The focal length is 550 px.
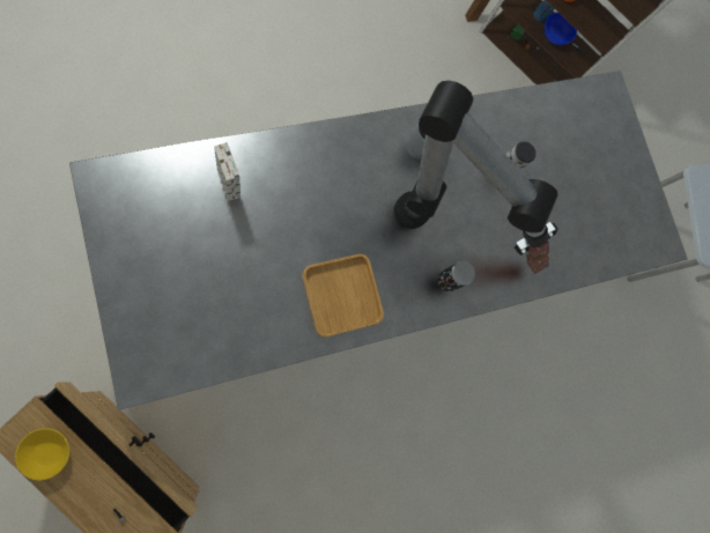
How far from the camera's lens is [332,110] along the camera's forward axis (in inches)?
101.16

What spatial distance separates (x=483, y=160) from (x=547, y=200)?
17.2cm

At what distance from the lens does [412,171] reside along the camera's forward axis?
165.4cm

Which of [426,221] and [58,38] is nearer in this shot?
[426,221]

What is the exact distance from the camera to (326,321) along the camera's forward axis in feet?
4.967

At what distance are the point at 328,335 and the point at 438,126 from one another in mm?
653

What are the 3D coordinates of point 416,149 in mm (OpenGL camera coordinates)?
(180, 340, -1616)

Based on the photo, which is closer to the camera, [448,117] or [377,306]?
[448,117]

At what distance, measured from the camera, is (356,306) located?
153.8 centimetres

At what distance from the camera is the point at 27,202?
223.6 centimetres

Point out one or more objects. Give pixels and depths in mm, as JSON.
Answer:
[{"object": "box", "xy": [228, 171], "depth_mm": 1378}, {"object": "tray", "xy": [342, 295], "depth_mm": 1537}, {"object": "can", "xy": [456, 276], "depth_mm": 1484}]

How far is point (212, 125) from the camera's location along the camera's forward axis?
2.447 m

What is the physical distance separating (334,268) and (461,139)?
578 millimetres

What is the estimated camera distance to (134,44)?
245.3 centimetres

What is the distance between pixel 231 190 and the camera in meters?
1.455

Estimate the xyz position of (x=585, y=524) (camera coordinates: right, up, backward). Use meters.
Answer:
(1.006, -1.124, -2.409)

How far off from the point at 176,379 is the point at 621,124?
5.220 ft

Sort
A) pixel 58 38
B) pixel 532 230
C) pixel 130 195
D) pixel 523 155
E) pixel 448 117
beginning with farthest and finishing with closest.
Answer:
pixel 58 38 > pixel 523 155 > pixel 130 195 > pixel 532 230 > pixel 448 117
